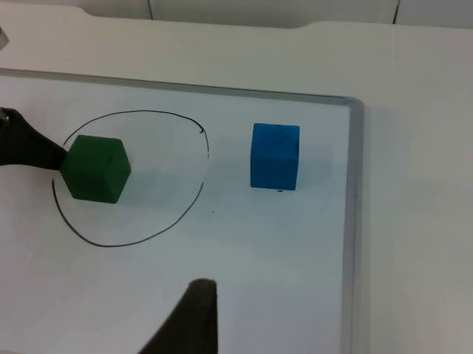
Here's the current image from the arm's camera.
The true length of the blue cube at (276, 157), not its pixel size, is 2.7 in.
As the crow flies, the blue cube at (276, 157) to the circle at (111, 243) is 7.2 in.
Along the camera's viewing axis, the blue cube at (276, 157) is 17.5 in out.
